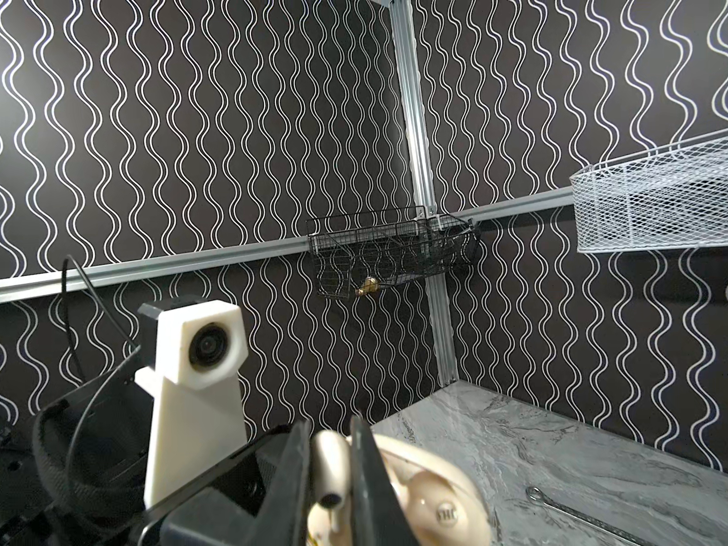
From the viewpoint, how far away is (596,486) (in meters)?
0.47

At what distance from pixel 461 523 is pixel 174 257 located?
53.7 cm

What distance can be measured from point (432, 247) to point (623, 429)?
466 millimetres

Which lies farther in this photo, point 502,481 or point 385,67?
point 385,67

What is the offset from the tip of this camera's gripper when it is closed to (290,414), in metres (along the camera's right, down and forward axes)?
(-0.147, 0.230, 0.539)

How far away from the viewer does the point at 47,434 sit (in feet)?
0.48

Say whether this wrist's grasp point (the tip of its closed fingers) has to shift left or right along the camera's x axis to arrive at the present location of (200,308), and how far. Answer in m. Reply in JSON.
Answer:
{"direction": "left", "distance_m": 0.064}

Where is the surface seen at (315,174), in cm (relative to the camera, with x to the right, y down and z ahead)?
(-11.3, -20.7, 66.8)

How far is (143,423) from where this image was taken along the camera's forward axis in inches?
6.96

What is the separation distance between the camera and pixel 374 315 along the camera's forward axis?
765 mm

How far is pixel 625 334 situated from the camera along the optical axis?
22.68 inches

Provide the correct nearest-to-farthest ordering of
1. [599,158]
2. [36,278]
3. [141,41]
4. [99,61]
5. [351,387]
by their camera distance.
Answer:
[36,278], [99,61], [141,41], [599,158], [351,387]

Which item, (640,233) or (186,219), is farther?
(186,219)

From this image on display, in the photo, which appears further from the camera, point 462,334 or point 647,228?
point 462,334

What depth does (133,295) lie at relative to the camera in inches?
18.56

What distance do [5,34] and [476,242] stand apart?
91.4 centimetres

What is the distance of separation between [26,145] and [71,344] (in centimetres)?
28.7

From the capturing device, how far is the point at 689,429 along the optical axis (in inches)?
20.97

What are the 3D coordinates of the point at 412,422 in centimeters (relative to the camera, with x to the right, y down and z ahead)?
(9.6, 29.5, 66.8)

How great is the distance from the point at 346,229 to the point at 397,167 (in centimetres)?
23.0

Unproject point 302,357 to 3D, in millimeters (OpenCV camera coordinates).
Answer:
(-136, 171, 651)

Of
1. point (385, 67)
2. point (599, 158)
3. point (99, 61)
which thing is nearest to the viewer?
point (99, 61)

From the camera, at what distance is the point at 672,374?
21.16 inches

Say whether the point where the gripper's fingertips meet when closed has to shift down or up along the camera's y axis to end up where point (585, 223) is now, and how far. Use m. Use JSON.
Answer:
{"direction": "up", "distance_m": 0.115}

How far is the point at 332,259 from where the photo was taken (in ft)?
2.26

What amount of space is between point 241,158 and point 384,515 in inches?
24.55

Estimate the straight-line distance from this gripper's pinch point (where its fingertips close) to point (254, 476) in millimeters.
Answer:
72
